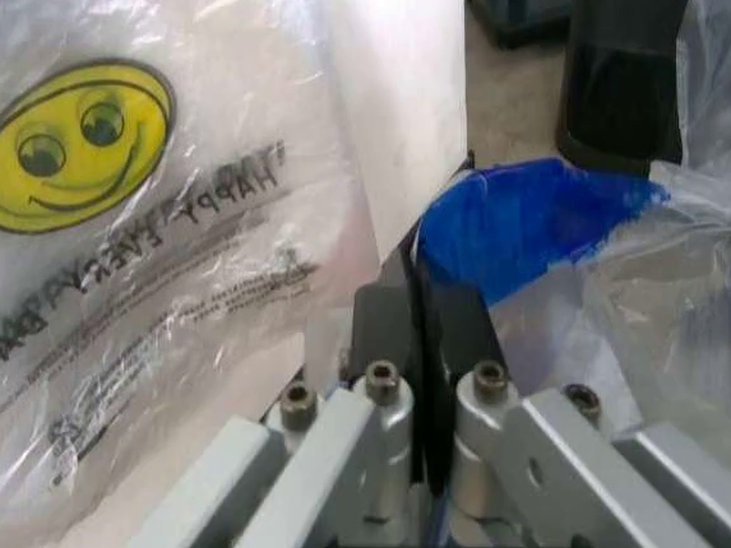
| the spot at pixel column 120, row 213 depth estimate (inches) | 11.0 |
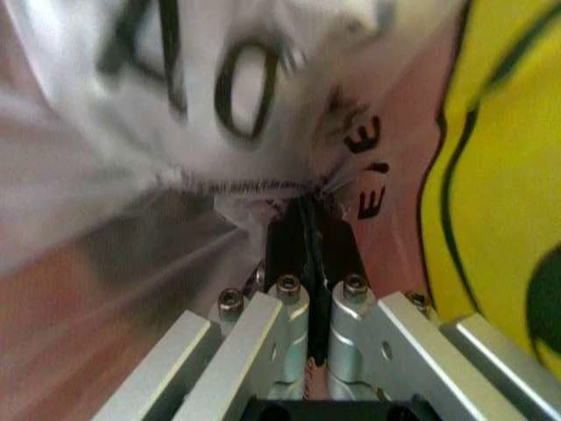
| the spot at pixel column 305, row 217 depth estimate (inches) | 4.9 |
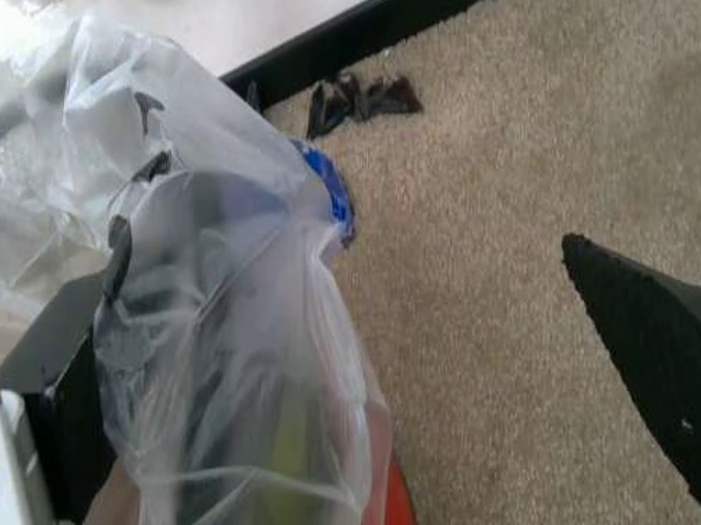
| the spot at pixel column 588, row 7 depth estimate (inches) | 16.8 |
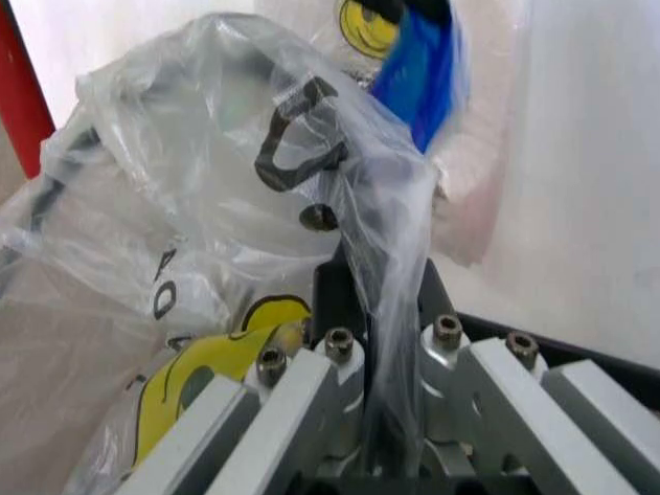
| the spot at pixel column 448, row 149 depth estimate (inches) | 14.4 |
